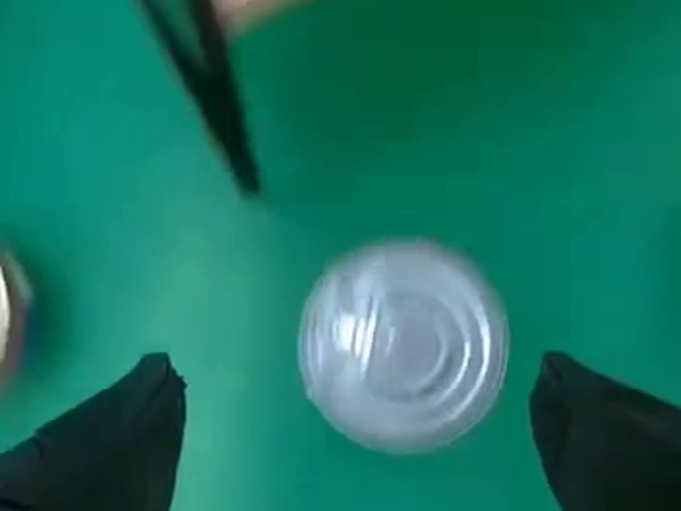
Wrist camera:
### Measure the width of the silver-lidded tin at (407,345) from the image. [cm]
8.6 cm

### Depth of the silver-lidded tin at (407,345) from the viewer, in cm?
25.8 cm

